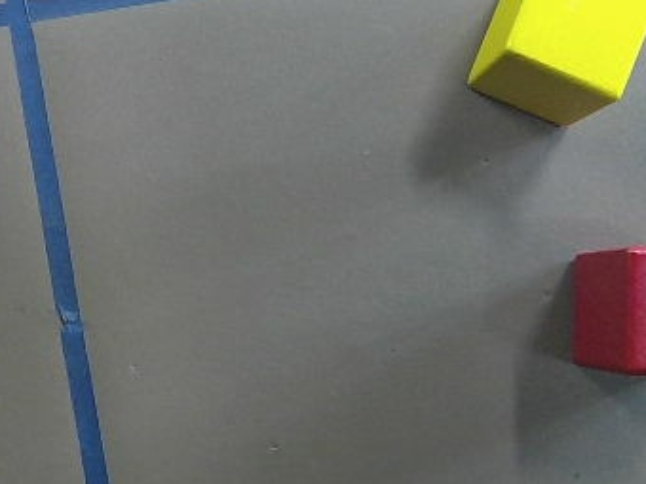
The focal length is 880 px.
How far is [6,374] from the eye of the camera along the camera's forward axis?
361 mm

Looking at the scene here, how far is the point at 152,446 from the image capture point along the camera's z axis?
0.37 meters

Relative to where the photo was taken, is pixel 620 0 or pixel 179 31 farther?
pixel 179 31

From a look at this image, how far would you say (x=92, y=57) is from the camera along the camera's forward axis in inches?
14.89

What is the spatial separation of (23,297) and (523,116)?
231 mm

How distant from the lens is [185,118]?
382 millimetres

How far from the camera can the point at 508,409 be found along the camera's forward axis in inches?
15.42

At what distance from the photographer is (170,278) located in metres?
0.38

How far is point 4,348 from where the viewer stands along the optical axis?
14.24 inches

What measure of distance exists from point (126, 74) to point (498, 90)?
0.16 metres

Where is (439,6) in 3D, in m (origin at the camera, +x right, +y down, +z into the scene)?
(0.050, -0.103, 0.403)

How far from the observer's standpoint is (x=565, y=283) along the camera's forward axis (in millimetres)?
400

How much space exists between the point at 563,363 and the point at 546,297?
0.03m

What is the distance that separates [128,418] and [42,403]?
0.04 meters

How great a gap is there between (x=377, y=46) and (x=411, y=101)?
2.8 cm

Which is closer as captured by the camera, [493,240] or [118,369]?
[118,369]

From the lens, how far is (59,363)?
0.36 m

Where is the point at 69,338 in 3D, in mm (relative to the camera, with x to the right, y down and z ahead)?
(-108, 41, 366)

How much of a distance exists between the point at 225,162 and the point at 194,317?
0.225 ft

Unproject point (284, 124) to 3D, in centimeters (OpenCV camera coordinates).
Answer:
(-1.7, -5.1, 38.8)
